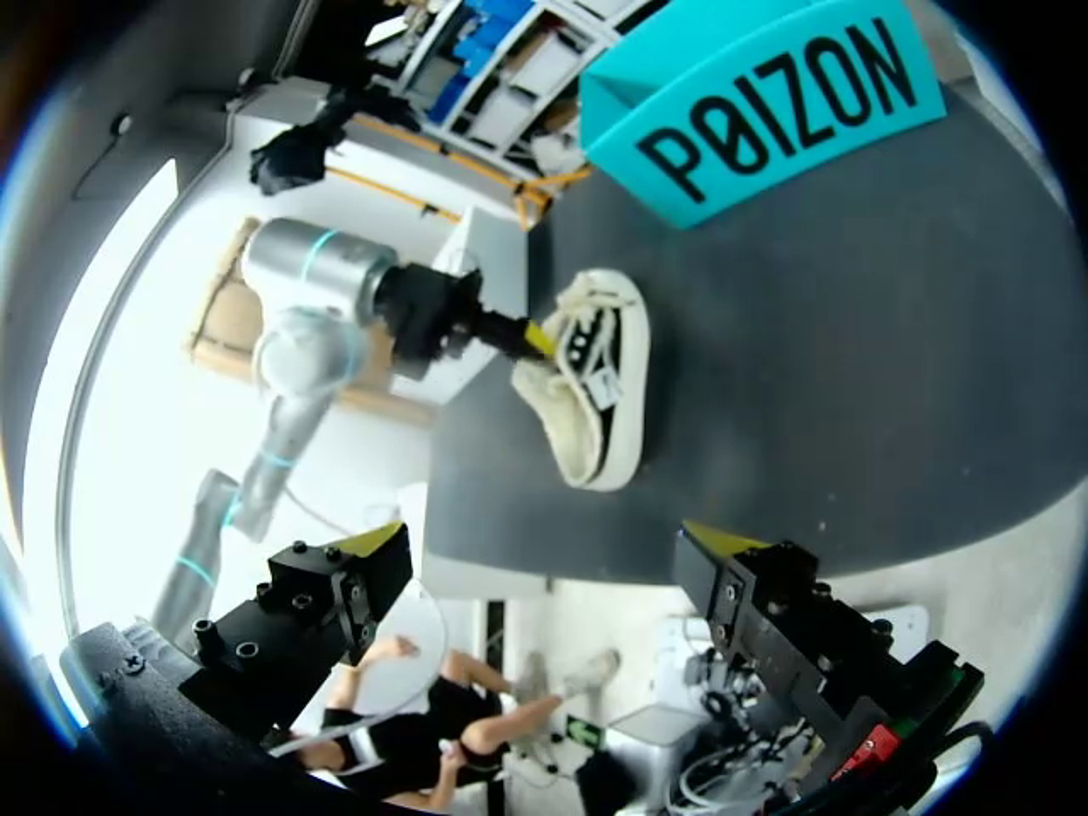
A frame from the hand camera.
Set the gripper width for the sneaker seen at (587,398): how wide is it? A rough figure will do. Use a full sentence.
Side to side, the width of the sneaker seen at (587,398) is about 14 cm.
